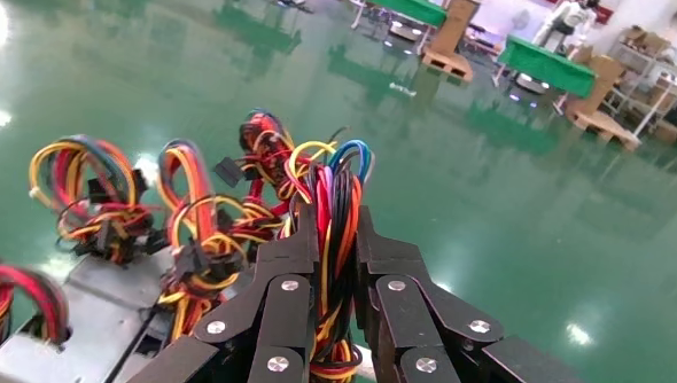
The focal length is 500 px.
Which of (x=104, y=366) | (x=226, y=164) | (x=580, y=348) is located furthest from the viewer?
(x=580, y=348)

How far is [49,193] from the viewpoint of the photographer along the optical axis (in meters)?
0.38

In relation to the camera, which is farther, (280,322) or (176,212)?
(176,212)

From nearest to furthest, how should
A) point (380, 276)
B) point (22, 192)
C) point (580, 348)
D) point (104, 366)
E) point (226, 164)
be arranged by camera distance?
point (380, 276), point (104, 366), point (226, 164), point (22, 192), point (580, 348)

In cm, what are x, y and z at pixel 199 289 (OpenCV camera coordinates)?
(-9.0, 6.3, 31.5)

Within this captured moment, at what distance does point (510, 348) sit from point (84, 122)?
2351 millimetres

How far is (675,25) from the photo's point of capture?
19.617ft

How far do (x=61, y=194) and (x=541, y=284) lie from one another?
7.980 ft

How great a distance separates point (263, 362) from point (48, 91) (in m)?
2.55

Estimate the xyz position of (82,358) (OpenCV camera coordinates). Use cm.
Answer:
(-15.8, 10.3, 29.3)

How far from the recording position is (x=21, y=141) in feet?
6.07

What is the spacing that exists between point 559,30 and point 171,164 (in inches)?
252.70

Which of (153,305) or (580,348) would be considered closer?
(153,305)

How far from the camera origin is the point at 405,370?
0.09 m

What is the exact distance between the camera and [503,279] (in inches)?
93.53

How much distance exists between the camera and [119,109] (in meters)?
2.31

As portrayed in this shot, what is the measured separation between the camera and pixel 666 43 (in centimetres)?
597.4

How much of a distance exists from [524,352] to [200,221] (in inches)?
10.69

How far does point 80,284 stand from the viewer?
13.08 inches

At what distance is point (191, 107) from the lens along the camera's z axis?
257.8 centimetres

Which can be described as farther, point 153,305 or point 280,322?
point 153,305

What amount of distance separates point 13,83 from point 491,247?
94.46 inches

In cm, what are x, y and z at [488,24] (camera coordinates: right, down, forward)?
(179.4, -200.9, 627.4)
